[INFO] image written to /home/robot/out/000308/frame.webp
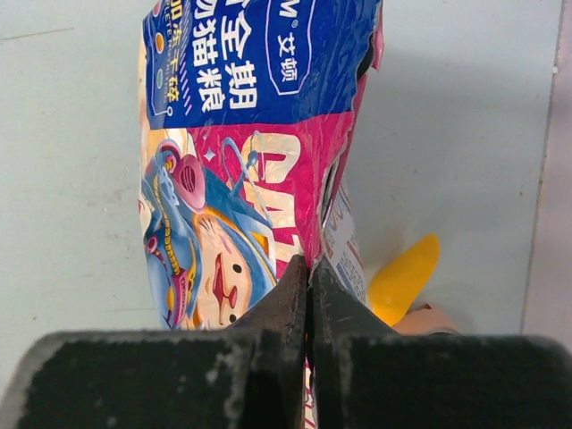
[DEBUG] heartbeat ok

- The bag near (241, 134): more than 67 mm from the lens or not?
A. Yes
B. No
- A
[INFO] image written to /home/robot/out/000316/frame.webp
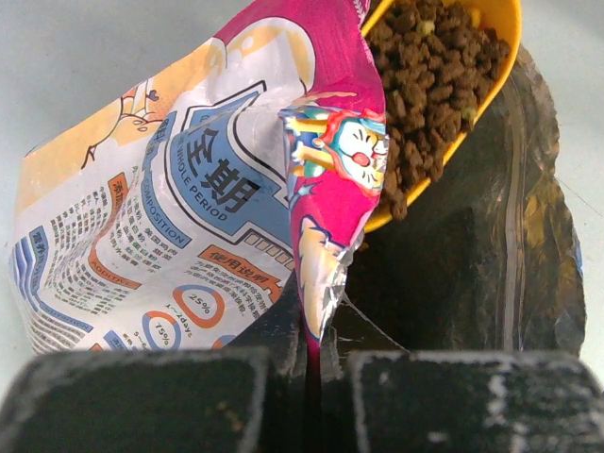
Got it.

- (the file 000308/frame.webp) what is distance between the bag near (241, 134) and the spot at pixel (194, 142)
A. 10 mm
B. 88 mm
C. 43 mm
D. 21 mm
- C
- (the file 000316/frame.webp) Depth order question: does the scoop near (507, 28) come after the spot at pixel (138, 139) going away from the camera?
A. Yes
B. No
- B
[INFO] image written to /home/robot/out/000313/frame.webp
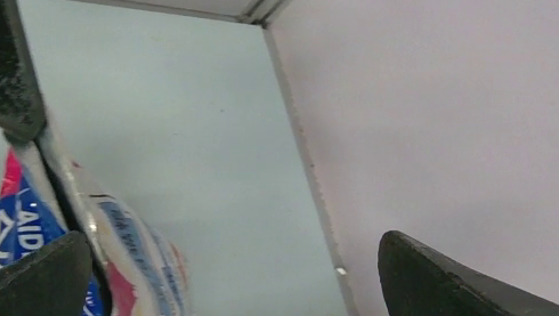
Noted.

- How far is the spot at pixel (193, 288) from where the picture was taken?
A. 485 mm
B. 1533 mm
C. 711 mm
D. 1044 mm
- A
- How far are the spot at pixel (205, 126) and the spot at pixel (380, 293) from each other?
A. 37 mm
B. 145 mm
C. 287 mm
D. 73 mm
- C
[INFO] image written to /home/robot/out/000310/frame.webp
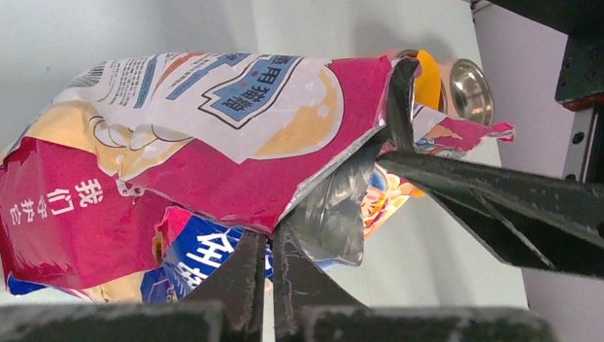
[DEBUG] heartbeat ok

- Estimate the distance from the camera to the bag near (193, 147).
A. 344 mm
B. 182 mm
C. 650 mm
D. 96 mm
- B
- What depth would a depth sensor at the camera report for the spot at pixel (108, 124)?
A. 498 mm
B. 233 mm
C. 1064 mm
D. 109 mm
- B
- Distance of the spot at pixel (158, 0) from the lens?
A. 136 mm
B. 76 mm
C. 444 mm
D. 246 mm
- C
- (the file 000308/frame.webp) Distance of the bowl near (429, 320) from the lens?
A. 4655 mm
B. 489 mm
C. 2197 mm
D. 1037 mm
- B
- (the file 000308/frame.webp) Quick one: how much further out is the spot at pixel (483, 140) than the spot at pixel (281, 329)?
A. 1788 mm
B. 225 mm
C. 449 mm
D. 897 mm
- C
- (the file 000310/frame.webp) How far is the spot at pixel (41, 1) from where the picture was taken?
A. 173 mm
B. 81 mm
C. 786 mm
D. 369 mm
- D
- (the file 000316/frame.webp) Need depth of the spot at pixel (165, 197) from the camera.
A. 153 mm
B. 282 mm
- A
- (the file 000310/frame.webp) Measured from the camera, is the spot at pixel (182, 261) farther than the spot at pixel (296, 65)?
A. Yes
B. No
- A
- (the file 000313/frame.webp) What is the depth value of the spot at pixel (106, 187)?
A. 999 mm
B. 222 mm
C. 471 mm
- C
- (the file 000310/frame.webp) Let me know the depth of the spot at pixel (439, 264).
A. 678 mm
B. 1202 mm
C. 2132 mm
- A
